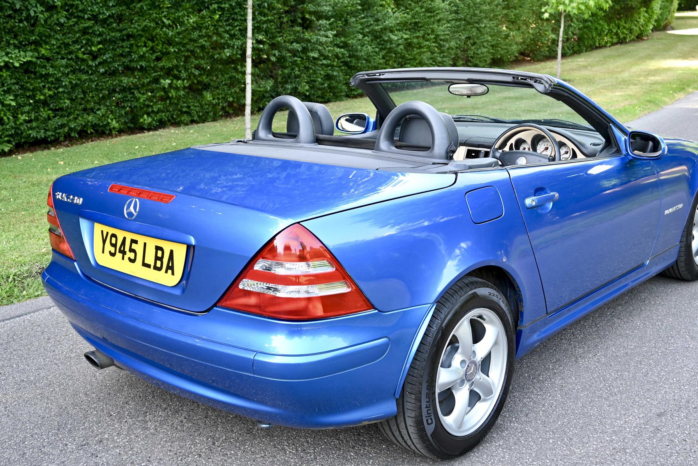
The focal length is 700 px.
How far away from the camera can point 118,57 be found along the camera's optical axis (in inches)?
419

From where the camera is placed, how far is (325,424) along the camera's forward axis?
2.39 m

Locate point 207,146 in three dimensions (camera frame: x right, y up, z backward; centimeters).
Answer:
(-75, 46, -373)

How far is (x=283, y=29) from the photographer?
13.4m

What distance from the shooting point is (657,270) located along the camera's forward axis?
4.18 metres

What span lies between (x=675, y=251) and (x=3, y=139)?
8.60 meters

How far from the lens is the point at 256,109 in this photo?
13.6 m

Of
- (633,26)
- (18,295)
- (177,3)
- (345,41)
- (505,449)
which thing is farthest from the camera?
(633,26)

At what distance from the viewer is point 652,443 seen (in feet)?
9.19

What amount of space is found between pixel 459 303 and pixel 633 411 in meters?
1.10

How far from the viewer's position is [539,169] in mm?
3087

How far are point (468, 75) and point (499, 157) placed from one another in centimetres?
44

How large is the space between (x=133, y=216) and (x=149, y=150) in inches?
305

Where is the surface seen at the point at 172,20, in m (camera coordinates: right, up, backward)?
(-2.83, 3.41, -11.23)

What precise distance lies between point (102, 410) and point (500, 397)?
175 cm

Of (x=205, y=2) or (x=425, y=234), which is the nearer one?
(x=425, y=234)

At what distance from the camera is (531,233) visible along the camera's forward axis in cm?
294

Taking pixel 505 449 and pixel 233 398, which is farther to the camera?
pixel 505 449

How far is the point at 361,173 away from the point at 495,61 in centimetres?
2157

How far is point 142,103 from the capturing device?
11.2 metres

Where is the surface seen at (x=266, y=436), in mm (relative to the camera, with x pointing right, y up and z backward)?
(-342, -845, -2940)

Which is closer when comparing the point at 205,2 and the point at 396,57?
the point at 205,2

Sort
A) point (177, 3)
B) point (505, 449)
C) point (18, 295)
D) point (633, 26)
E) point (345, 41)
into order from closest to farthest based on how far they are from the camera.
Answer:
point (505, 449)
point (18, 295)
point (177, 3)
point (345, 41)
point (633, 26)
